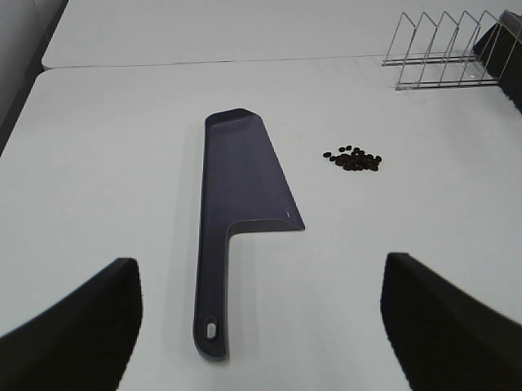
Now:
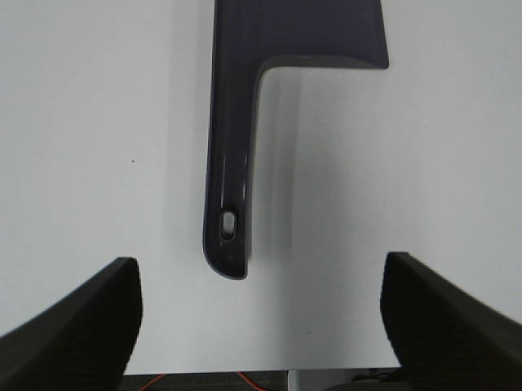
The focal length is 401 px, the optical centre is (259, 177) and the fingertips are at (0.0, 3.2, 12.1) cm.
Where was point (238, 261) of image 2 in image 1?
[220, 349]
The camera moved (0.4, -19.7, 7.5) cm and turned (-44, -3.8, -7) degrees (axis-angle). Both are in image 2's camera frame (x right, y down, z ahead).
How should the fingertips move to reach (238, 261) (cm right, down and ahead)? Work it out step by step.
In image 1: (220, 349)
Lens distortion: small
Corrected for the turn = (220, 349) rotated by (44, 3.8, 7) degrees = (248, 21)
Parallax in y = 21 - 261 = -240 px
Pixels from centre = 21 - 177 = -156 px
Depth = (focal length * move down - pixels from centre * move ahead) / parallax = (401 * (-19.7) - (-156) * 7.5) / (-240) = (-7899.7 - (-1170)) / (-240) = -6729.7 / (-240) = 28.0 cm
Right of the camera = (x - centre x) * depth / focal length = (238 - 259) * 28.0 / 401 = -1.5 cm
Down from the camera = (y - centre y) * depth / focal length = (261 - 177) * 28.0 / 401 = 5.9 cm
Offset = (right, down, depth) - fingertips = (-1.5, 5.9, 28.0) - (0.0, 3.2, 12.1) = (-1.5, 2.7, 15.9) cm
Is that point where the fingertips would close? no
